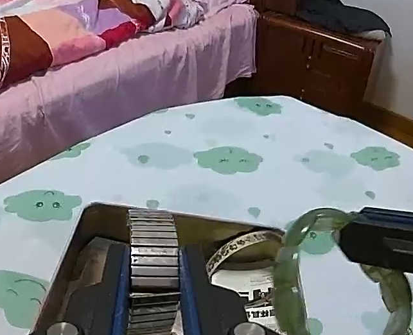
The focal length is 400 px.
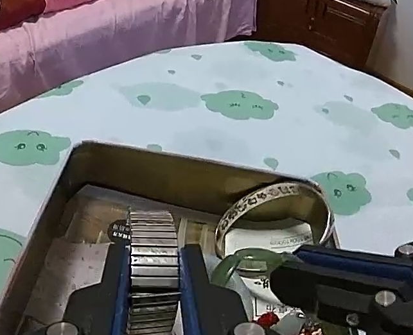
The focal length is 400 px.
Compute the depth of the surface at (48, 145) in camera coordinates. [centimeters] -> About 27.0 centimetres.
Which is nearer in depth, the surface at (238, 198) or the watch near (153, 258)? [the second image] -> The watch near (153, 258) sits closer.
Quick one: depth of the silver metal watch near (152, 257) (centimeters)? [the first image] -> I'd estimate 11.8 centimetres.
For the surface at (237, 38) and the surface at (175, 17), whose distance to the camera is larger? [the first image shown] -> The surface at (237, 38), it's more distant.
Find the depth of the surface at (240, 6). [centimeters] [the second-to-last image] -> It's about 163.7 centimetres away.
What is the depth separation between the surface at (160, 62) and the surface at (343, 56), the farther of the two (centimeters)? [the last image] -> About 112.2 centimetres.
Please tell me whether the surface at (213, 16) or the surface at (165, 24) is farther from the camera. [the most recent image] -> The surface at (213, 16) is farther.
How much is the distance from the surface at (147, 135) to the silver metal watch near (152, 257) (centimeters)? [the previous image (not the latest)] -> About 31.9 centimetres.
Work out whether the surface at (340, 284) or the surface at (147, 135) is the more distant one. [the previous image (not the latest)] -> It would be the surface at (147, 135).
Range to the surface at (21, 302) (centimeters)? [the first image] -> Around 23.3 centimetres.
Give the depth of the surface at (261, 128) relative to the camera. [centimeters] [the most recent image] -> Roughly 33.7 centimetres.
